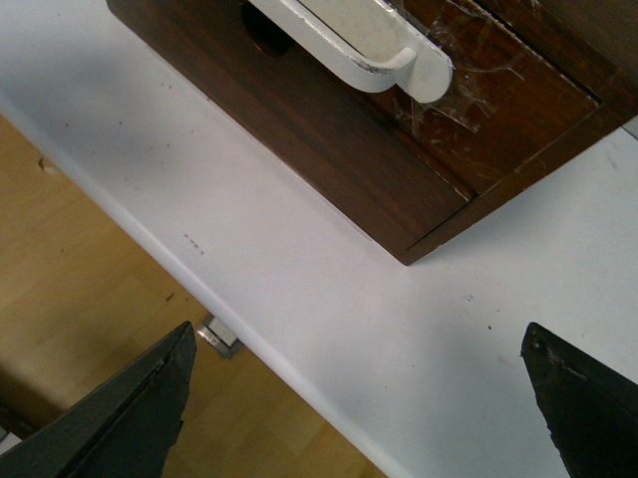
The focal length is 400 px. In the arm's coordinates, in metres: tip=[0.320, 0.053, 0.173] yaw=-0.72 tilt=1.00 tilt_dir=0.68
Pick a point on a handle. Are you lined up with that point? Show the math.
Handle: pixel (420, 67)
Spot straight below the gripper: (215, 425)
Error right in the image ≈ 0.046 m
Error up in the image ≈ 0.136 m
Image right, in the arm's axes = (cos(yaw), sin(yaw)) = (cos(-0.72), sin(-0.72)) = (0.752, -0.659)
Image up, in the arm's axes = (-sin(yaw), cos(yaw)) = (0.659, 0.752)
Move = error right × image right + error up × image up = 0.046 × (0.752, -0.659) + 0.136 × (0.659, 0.752) = (0.124, 0.072) m
New position = tip + move = (0.320, 0.053) + (0.124, 0.072) = (0.444, 0.125) m
Distance to move = √(0.124² + 0.072²) = 0.143 m
Lined up (within 0.02 m)? 0.143 ≥ 0.02, so no
